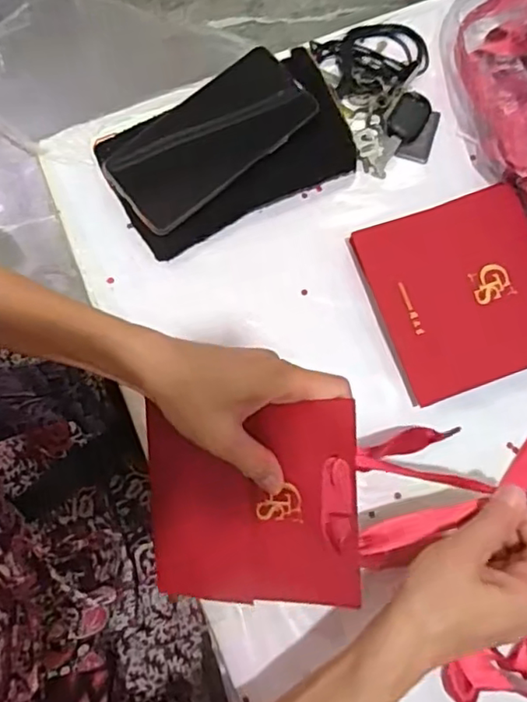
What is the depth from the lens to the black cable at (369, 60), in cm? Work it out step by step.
Edges: (312, 56), (429, 57)
Real size across the view ≈ 10.1 cm
Size in the image = sqrt((429 - 312)^2 + (57 - 56)^2) = 117 px
Focal length ≈ 590 px
Distance = focal length * real size / size in the image = 590 * 10.1 / 117 = 50.9 cm
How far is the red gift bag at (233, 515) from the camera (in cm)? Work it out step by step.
Edges: (150, 504), (357, 504)
Real size across the view ≈ 13.4 cm
Size in the image = 357 - 150 = 207 px
Distance = focal length * real size / size in the image = 590 * 13.4 / 207 = 38.2 cm
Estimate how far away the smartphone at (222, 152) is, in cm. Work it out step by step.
Edges: (124, 202), (289, 72)
Real size across the view ≈ 16.9 cm
Size in the image = sqrt((289 - 124)^2 + (202 - 72)^2) = 210 px
Distance = focal length * real size / size in the image = 590 * 16.9 / 210 = 47.5 cm
